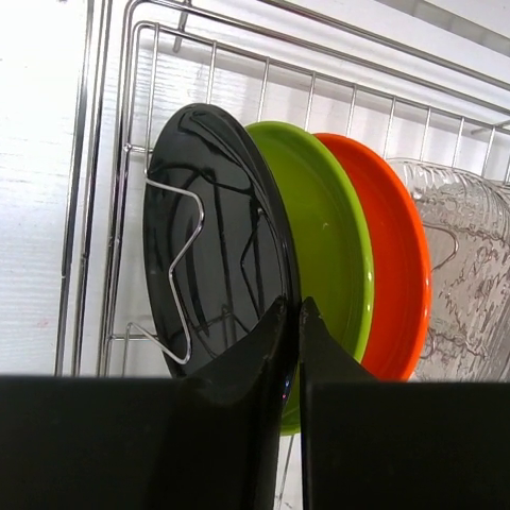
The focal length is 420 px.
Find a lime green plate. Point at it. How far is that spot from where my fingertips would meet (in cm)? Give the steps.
Where the fingertips would meet: at (295, 307), depth ≈ 14.9 cm
Lime green plate: at (323, 206), depth ≈ 17.6 cm
Forward = object depth - fingertip depth = 17.6 - 14.9 = 2.7 cm
Right of the fingertips ≈ 1.1 cm
Down from the fingertips ≈ -4.0 cm
Total distance = √(forward² + right² + down²) = √(2.7² + 1.1² + (-4.0)²) = 4.9 cm
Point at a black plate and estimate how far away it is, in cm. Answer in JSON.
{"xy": [238, 266], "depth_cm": 17.7}
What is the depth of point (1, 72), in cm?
20.9
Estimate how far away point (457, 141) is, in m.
0.325
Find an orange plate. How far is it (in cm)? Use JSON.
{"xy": [395, 231], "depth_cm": 17.5}
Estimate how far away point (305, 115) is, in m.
0.276
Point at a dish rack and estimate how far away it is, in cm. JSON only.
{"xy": [186, 53], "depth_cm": 23.9}
